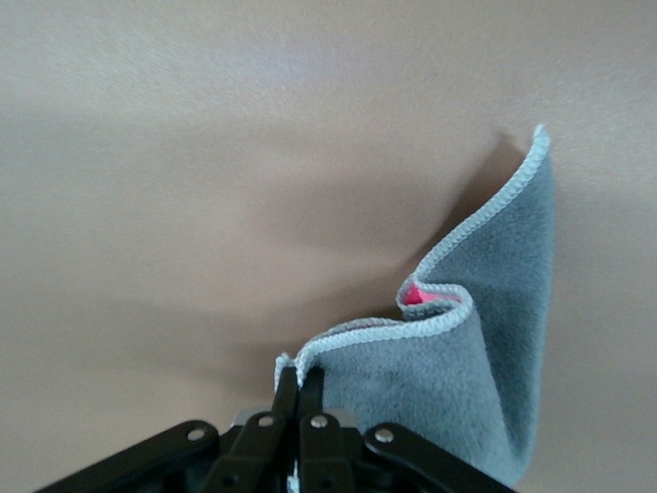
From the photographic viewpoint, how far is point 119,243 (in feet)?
0.582

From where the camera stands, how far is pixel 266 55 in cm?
15.6

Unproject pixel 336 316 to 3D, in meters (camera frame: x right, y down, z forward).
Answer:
(0.002, 0.032, 0.184)

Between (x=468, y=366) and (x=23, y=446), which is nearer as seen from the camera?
(x=468, y=366)

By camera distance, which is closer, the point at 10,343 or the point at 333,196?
the point at 333,196

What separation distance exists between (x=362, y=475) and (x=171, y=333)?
0.119m

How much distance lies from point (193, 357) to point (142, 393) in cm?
3.5

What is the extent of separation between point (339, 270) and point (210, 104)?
0.088 metres

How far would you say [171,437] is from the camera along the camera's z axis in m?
0.108

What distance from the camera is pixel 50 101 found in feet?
0.532

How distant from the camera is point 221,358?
191 mm

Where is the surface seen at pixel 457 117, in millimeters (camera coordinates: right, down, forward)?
(51, -53, 161)

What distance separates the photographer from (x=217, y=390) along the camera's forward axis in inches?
7.71

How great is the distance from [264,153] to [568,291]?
0.486ft

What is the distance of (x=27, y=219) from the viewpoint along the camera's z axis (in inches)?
6.90

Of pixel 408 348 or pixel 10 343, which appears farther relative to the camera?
pixel 10 343

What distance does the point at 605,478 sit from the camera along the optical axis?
0.204 meters
